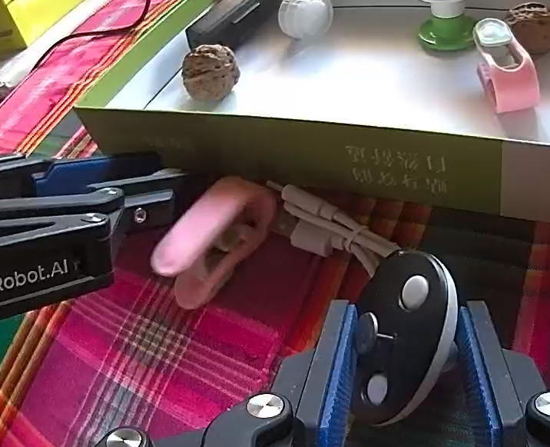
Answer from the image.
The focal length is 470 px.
Prompt: Find the difference in distance from the camera, the surface at (279, 355) versus the black oval remote at pixel (402, 346). (in millimeters)
Response: 38 mm

Prompt: Find the difference in distance from the camera, the surface at (154, 219) versus the surface at (469, 303). (in millimeters)
Response: 56 mm

Prompt: Find the difference in distance from the camera, the surface at (256, 200) versus the surface at (521, 255). (in millimeters)
Response: 32 mm

Prompt: need distance the surface at (373, 134) to the black oval remote at pixel (402, 346)
(in millimeters)
Response: 66 mm

Prompt: Tell me the distance between the camera and the surface at (373, 134). (in millimeters)
Response: 140 mm

Prompt: From the camera, how far is the surface at (352, 287), in millimeters?
Response: 149 mm

Prompt: Compute the norm of the vector from the surface at (521, 255) to the surface at (352, 287). (in millimeters)
Response: 55 mm

